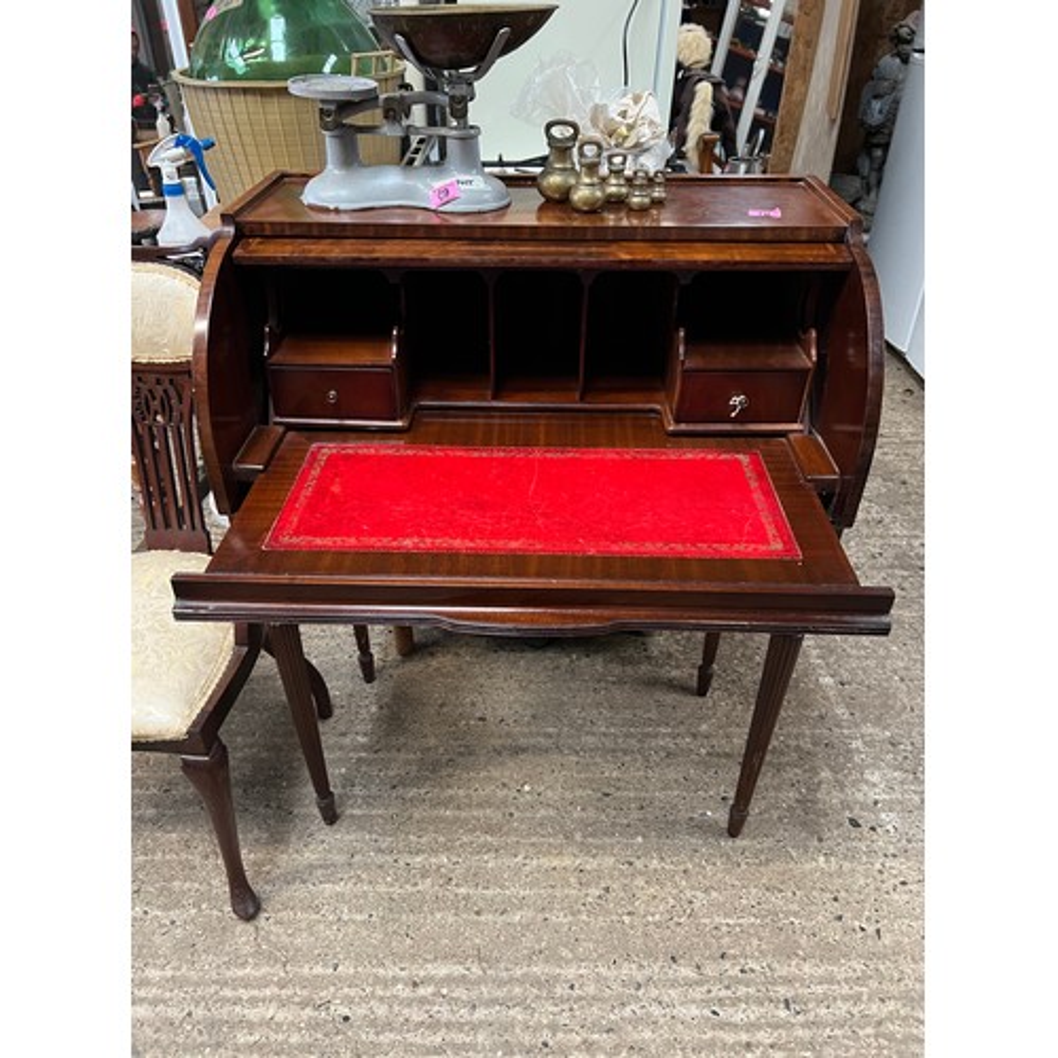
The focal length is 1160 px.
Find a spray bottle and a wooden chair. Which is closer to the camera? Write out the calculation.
Spray bottle: at (174, 189), depth ≈ 213.5 cm
Wooden chair: at (183, 540), depth ≈ 178.1 cm
Comparison: 178.1 < 213.5
Answer: wooden chair
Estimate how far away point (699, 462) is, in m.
1.518
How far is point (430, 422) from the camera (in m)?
1.598
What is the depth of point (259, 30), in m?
2.143
